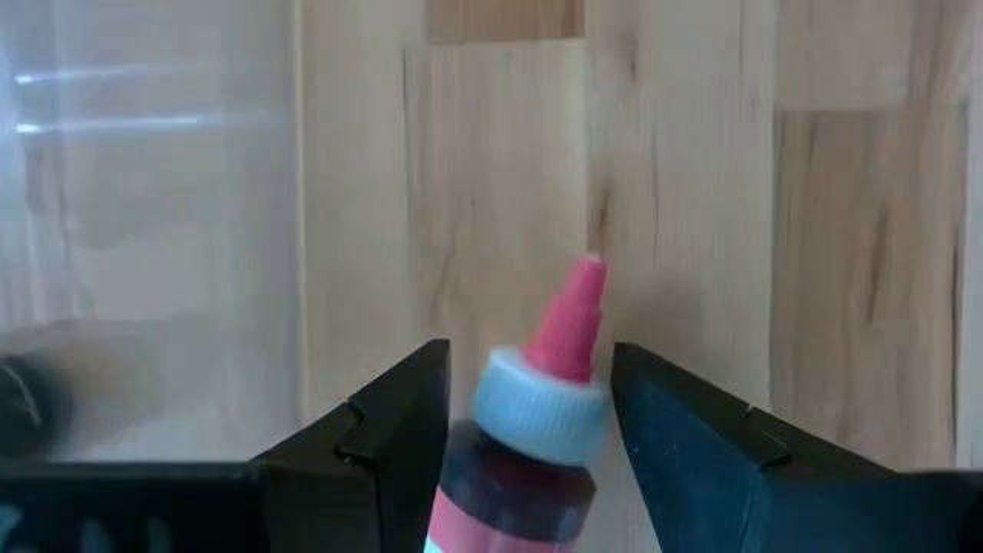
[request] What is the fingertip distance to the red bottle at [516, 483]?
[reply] roughly 24 millimetres
